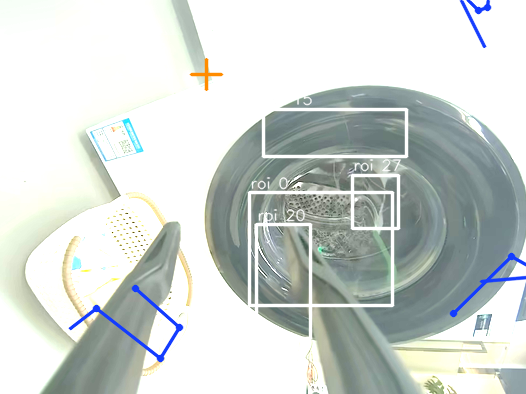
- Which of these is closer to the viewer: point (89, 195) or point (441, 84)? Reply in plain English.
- Point (441, 84), it seems.
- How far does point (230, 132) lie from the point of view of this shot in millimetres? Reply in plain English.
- 424 millimetres from the camera.
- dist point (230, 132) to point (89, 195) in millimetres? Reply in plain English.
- Best guess: 316 millimetres.
